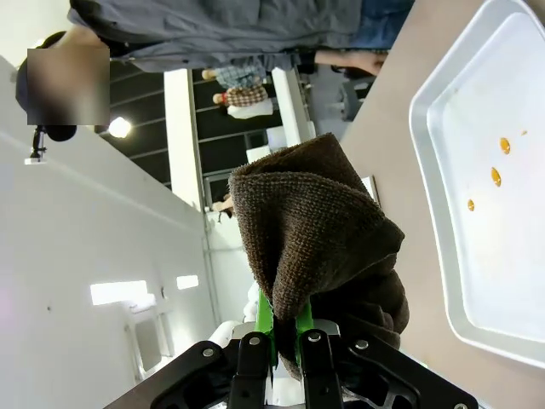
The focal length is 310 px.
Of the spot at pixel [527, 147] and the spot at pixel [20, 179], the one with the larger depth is the spot at pixel [20, 179].
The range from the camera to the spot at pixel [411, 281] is 58.3 cm.
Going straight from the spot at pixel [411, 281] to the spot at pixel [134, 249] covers 300.9 cm.
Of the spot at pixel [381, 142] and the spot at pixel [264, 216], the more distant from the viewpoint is the spot at pixel [381, 142].
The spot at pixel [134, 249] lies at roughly 303.2 cm from the camera.
